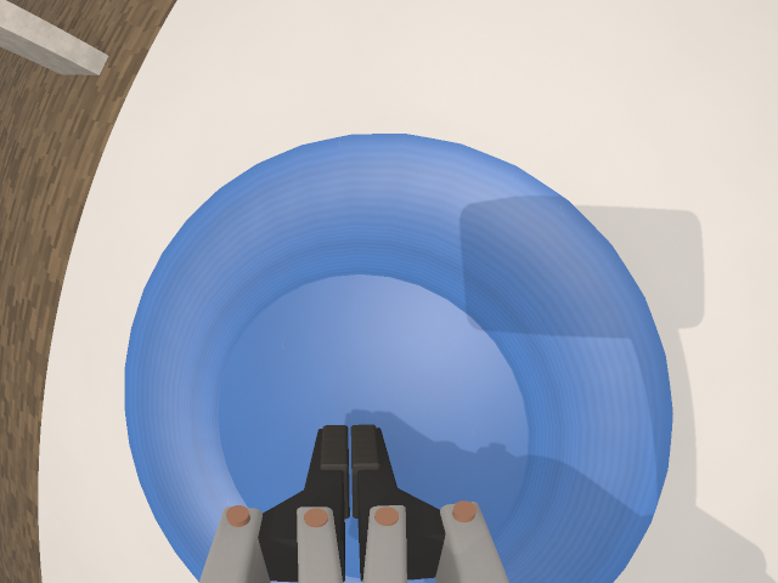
Distance from the claw tips to the plate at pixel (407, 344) is estimated at 3 cm.
Distance from the claw tips to the spot at pixel (306, 43) is estimated at 13 cm.
Distance from the claw tips to the spot at pixel (514, 256) is estimated at 7 cm.
